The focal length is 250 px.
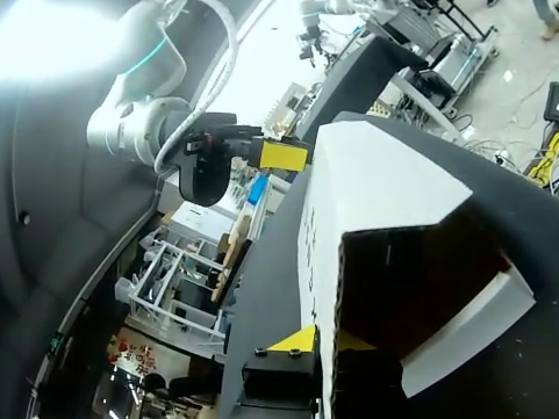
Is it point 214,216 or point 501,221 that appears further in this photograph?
point 214,216

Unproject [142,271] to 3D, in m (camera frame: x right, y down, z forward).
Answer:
(-1.983, 0.786, 3.020)

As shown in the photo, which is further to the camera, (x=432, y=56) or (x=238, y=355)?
(x=432, y=56)

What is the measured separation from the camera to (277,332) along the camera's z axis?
0.345 m

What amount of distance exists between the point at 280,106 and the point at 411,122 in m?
3.156

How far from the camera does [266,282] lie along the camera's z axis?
537mm

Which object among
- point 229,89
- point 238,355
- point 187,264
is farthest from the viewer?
point 229,89

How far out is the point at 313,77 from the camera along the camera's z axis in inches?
159.60

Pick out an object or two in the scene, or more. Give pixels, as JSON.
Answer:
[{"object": "box", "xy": [386, 180]}]

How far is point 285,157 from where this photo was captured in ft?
0.706

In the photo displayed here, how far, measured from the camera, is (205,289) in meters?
3.198

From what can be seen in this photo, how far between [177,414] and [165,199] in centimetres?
454.1

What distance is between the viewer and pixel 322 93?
1459 millimetres

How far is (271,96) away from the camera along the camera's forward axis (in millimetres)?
4332

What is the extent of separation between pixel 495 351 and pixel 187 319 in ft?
10.779

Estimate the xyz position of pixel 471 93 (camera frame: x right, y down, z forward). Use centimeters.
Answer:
(118.7, -83.0, 110.8)

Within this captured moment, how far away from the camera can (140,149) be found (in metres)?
0.274

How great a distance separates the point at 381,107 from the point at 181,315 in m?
3.340
